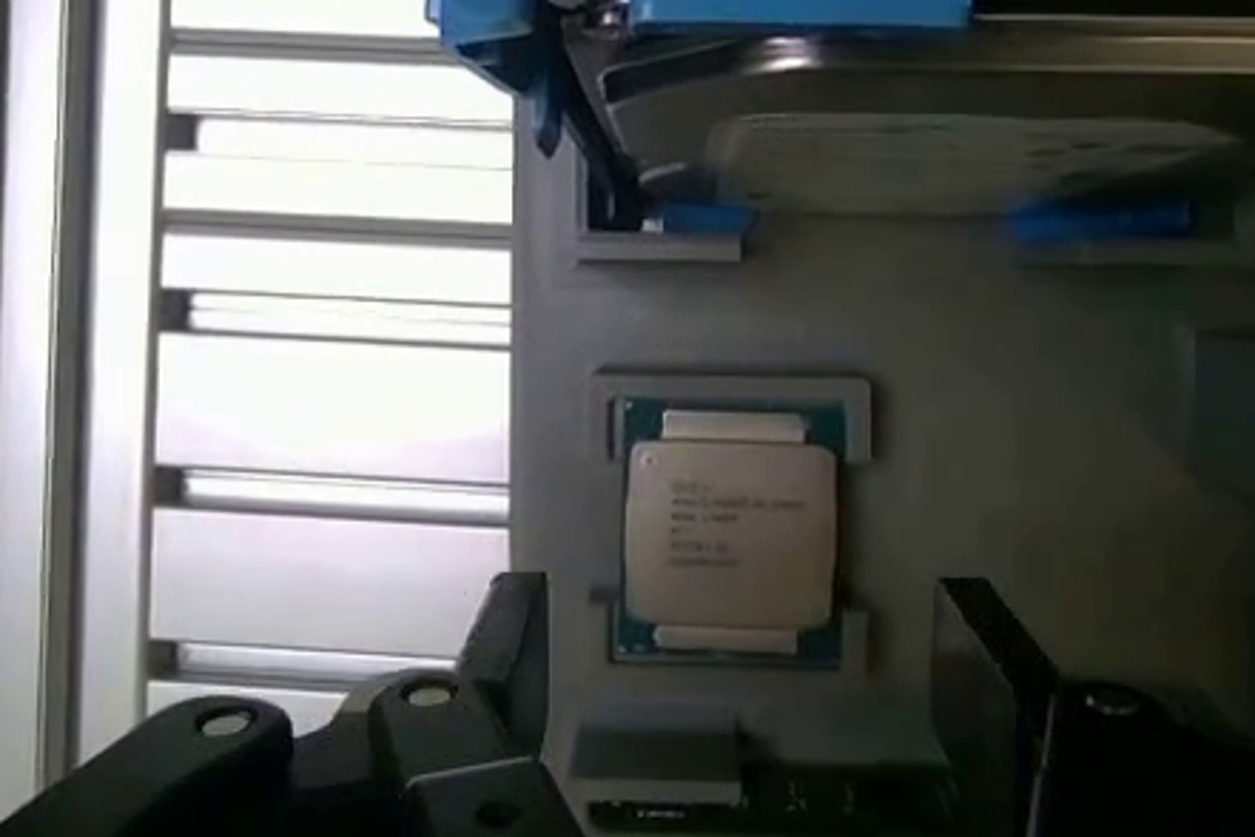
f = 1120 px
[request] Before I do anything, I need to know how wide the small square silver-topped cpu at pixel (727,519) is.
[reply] 4 cm.
